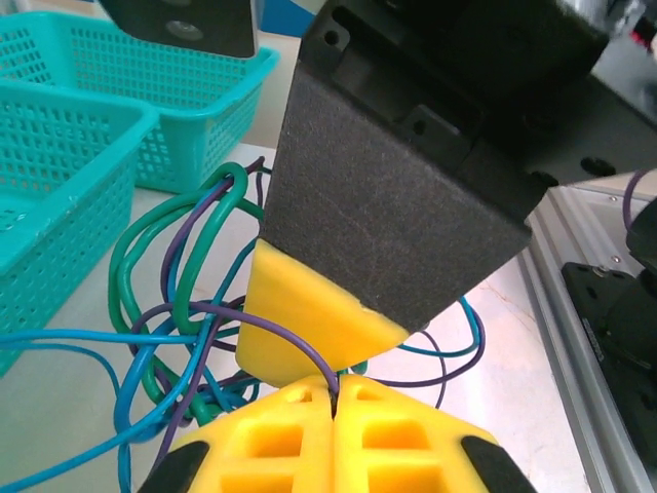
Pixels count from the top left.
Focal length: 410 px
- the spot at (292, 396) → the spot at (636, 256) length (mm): 297
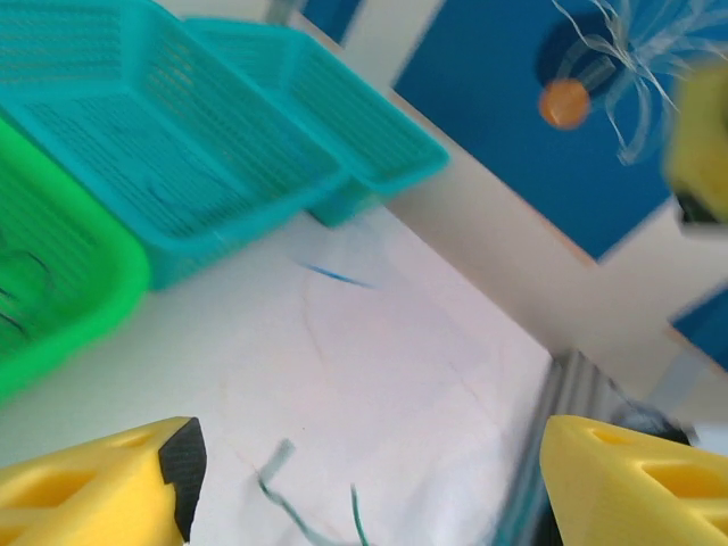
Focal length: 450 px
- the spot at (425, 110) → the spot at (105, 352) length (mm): 559
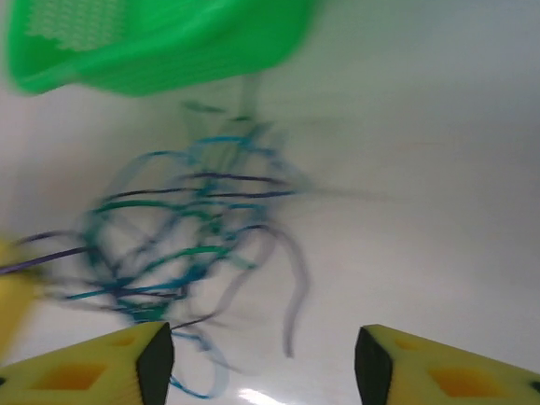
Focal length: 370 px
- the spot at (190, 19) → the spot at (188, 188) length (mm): 139
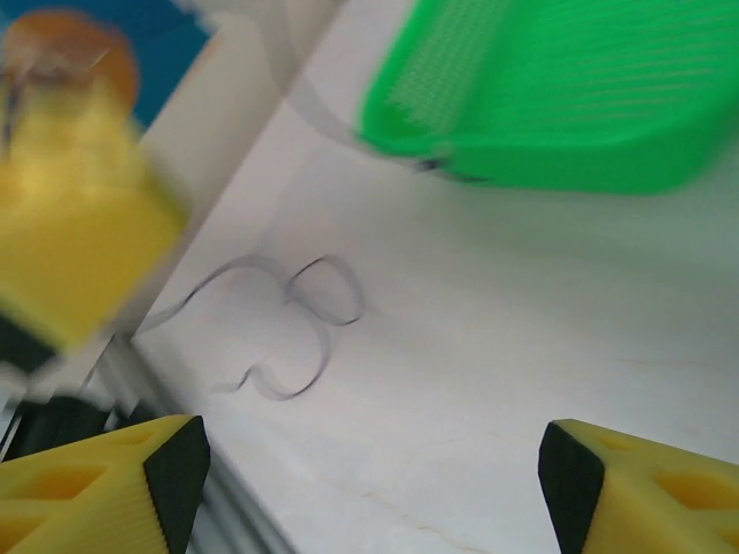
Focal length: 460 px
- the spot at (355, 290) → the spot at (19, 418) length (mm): 305
